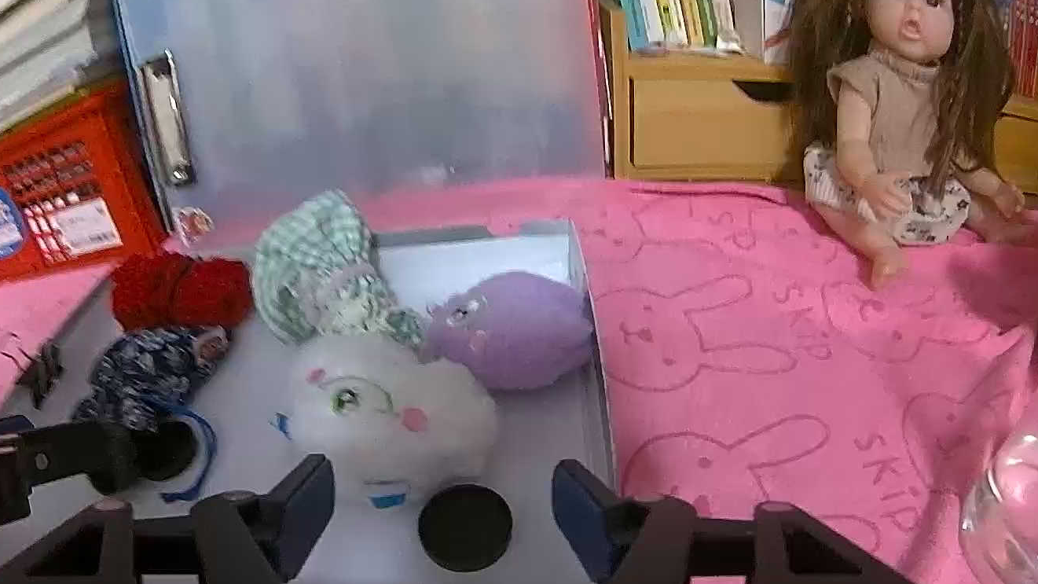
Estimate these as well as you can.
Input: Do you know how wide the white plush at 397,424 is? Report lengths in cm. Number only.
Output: 8.1
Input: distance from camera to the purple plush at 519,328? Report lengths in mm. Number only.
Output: 241
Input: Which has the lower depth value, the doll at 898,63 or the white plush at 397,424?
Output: white plush
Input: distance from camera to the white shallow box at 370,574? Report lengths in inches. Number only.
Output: 7.7
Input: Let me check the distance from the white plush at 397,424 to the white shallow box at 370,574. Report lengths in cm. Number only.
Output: 5.6
